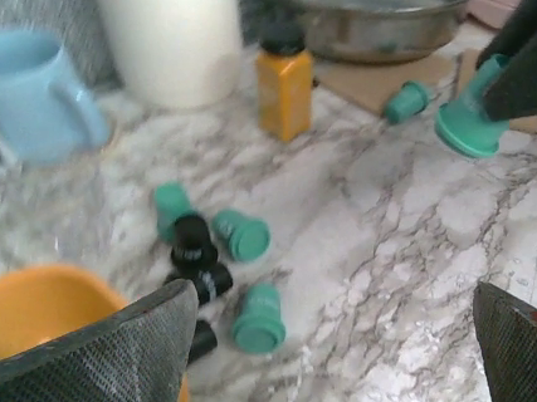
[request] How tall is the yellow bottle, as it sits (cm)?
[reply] Roughly 10.7cm.
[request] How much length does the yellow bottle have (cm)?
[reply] Roughly 10.9cm.
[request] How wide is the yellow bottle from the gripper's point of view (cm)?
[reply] Roughly 4.9cm.
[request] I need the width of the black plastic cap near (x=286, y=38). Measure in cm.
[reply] Roughly 3.7cm.
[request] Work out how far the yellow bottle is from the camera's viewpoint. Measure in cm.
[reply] Roughly 43.6cm.
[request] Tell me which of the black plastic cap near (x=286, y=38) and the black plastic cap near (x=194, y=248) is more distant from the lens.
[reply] The black plastic cap near (x=286, y=38).
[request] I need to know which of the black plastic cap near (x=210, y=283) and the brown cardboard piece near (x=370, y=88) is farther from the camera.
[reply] The brown cardboard piece.
